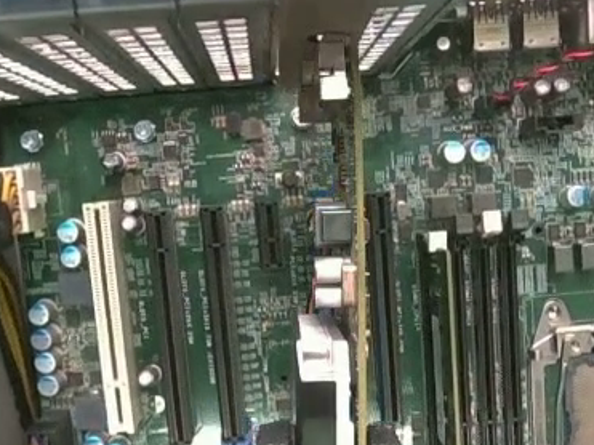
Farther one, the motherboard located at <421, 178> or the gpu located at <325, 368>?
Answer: The motherboard.
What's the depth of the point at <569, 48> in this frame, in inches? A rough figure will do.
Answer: ~9in.
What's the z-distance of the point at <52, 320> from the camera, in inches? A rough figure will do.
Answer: ~9in.
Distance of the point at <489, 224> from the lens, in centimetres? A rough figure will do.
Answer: ~23cm.
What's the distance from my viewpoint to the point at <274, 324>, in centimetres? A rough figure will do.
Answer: ~24cm.
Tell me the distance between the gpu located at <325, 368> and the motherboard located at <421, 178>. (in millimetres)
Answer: ~129mm.
